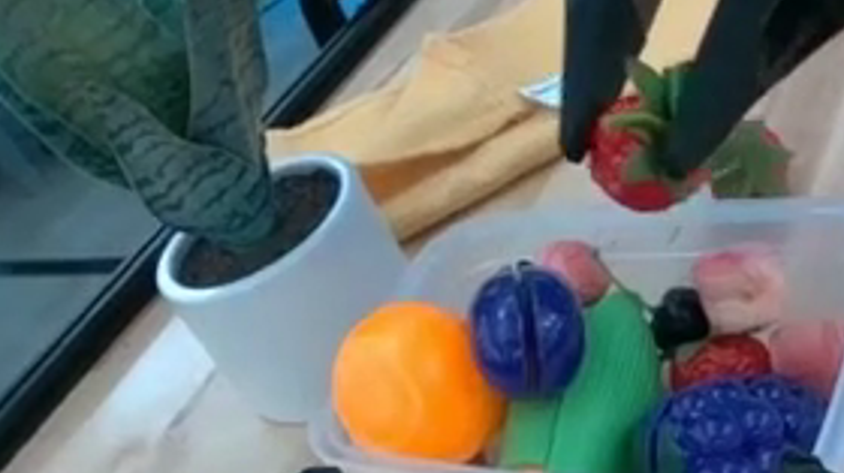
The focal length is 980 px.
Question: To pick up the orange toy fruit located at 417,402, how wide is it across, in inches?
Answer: 2.1 inches

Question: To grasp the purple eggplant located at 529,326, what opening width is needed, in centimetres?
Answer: 3.2 centimetres

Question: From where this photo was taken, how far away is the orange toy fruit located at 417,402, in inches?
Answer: 11.7 inches

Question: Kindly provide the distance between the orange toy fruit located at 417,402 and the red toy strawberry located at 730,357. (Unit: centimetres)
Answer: 9.7 centimetres

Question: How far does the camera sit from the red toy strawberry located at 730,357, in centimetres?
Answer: 29.9 centimetres

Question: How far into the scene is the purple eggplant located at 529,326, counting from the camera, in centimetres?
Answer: 27.7 centimetres

